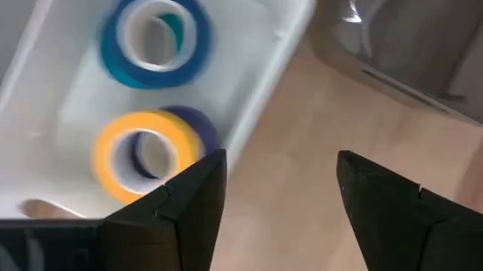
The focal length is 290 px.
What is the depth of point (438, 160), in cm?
23.5
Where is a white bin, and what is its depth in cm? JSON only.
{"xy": [60, 99], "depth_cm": 21.1}
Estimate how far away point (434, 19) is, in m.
0.22
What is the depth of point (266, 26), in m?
0.22
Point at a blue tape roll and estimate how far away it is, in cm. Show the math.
Pixel: (134, 76)
Endpoints: (101, 35), (211, 35)
Span in pixels = 211 − 101 = 110 px
Real span ≈ 6.4 cm
Distance = focal length × real span / span in pixels = 290 × 6.4 / 110 = 16.9 cm
